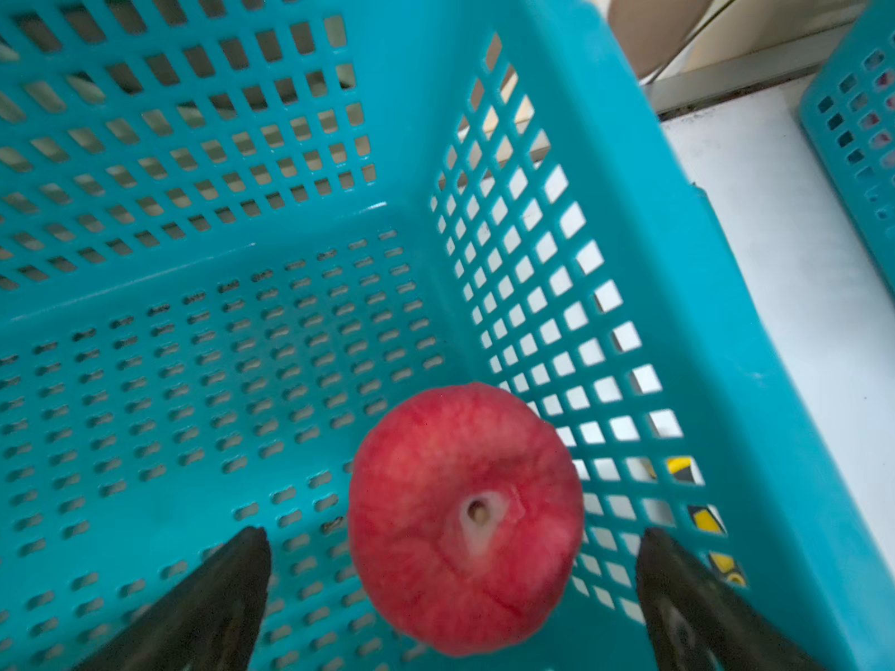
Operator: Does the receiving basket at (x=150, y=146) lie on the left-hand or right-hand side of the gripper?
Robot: Left
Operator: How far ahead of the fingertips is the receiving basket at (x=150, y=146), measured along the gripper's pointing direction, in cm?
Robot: About 7.5 centimetres
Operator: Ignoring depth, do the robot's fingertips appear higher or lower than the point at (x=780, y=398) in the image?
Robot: Lower
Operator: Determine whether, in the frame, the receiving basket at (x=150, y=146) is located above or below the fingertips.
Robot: Above
